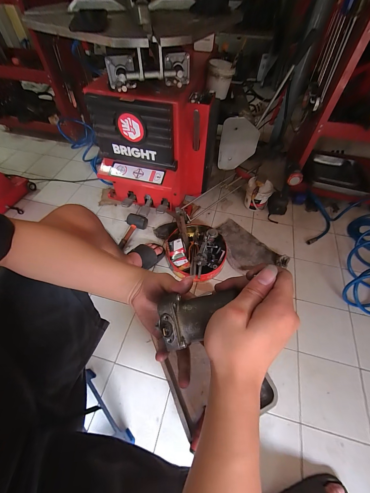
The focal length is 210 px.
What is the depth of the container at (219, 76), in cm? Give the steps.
Endpoints: (220, 59), (220, 100)
Actual size ≈ 19.4 cm
Size in pixels = 100 − 59 = 41 px
Depth = focal length × actual size ÷ size in pixels = 210 × 19.4 ÷ 41 = 99.4 cm
